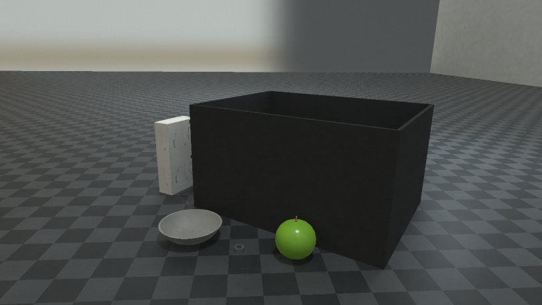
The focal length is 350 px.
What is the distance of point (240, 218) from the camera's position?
68.8 centimetres

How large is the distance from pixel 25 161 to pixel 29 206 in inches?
14.74

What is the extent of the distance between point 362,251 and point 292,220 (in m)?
0.120

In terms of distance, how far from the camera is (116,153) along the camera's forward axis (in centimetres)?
112.2

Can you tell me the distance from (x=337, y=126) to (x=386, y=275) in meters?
0.236

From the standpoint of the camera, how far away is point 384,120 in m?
0.789

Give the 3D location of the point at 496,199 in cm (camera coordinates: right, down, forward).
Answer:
(51.6, 10.7, 82.1)

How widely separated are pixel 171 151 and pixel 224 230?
238 millimetres

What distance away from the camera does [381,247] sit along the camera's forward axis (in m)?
0.545

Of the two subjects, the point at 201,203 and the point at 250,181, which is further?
the point at 201,203

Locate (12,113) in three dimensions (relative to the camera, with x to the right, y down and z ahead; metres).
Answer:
(-1.315, -0.197, 1.755)

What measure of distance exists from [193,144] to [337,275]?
1.213 feet

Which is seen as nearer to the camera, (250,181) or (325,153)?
(325,153)

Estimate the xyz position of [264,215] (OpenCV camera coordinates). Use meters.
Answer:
(-0.012, 0.117, 0.653)

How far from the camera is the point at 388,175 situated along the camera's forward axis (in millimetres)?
513

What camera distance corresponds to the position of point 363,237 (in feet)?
1.828

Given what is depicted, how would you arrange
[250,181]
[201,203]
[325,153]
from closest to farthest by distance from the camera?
[325,153] → [250,181] → [201,203]

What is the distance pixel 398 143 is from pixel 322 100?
1.257 ft

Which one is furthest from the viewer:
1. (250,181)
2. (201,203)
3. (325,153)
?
(201,203)

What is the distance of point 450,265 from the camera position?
0.565 metres

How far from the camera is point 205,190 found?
722 millimetres

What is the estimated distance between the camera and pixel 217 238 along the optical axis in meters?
0.630
